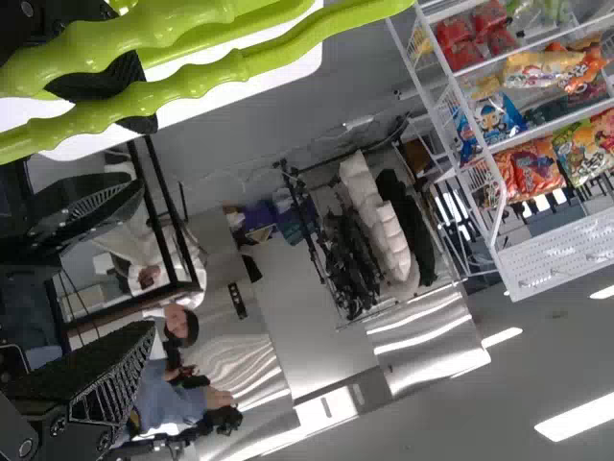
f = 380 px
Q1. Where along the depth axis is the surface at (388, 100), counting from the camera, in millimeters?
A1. 2959 mm

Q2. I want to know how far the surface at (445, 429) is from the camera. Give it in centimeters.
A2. 325.5 cm

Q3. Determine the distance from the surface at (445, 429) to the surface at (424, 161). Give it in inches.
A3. 96.9 in

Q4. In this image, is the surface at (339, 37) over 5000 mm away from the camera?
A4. no

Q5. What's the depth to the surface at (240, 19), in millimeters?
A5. 323 mm

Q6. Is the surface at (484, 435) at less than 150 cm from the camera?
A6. no

